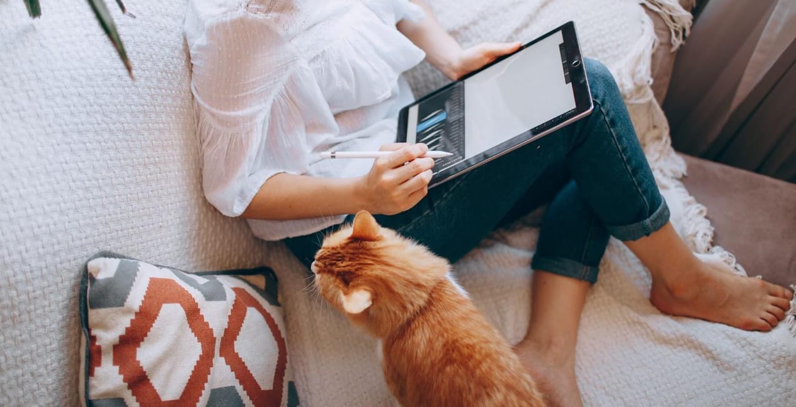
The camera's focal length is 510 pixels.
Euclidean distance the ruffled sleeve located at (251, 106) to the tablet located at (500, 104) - 33.4 cm
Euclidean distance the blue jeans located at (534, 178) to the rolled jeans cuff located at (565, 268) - 15.2 cm
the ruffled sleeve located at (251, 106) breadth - 16.2 cm
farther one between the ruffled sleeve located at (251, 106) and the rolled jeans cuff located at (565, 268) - The rolled jeans cuff
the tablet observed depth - 71.0 cm
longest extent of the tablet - 27.1 cm
